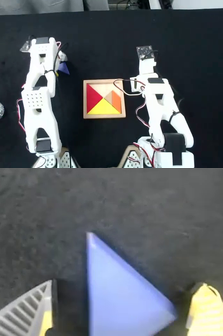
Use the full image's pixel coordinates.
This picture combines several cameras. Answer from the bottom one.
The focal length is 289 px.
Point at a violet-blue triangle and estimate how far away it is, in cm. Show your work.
Position in the image: (122, 306)
Opposite edges: (88, 304), (171, 302)
Span in pixels = √((171 - 88)² + (304 - 302)²) = 83 px
Actual span ≈ 3.3 cm
Depth = focal length × actual span / span in pixels = 289 × 3.3 / 83 = 11.5 cm
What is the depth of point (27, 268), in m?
0.111
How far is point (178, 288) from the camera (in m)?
0.114
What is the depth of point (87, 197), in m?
0.098
